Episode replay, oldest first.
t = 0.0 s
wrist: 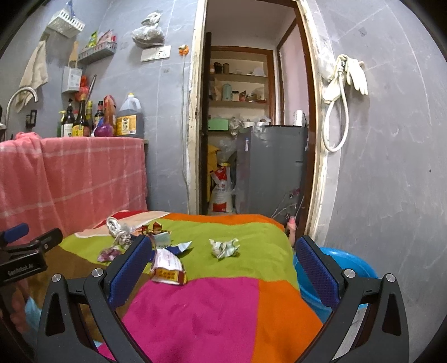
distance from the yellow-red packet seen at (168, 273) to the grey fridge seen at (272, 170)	1.122 m
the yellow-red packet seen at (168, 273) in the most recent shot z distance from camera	0.221 m
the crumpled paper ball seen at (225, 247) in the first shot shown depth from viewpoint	0.291 m
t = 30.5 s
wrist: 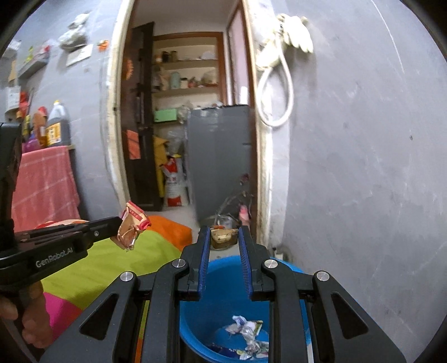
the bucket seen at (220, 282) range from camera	0.358 m
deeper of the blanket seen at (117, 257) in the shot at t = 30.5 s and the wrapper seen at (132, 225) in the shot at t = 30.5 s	the blanket
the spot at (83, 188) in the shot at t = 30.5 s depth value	0.651 m
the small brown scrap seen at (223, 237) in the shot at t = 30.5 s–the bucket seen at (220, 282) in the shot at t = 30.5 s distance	0.303 m
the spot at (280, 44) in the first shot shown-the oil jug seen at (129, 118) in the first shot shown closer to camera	the oil jug seen at (129, 118) in the first shot shown
